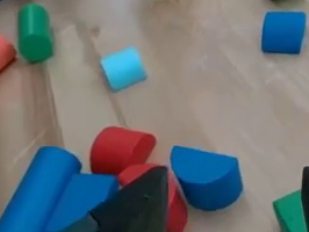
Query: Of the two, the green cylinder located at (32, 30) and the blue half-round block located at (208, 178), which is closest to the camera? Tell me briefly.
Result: That would be the blue half-round block.
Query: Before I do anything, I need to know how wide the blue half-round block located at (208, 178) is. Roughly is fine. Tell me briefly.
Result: It's about 0.04 m across.
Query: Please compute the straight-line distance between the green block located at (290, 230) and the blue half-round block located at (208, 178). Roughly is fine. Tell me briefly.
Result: Best guess: 0.05 m.
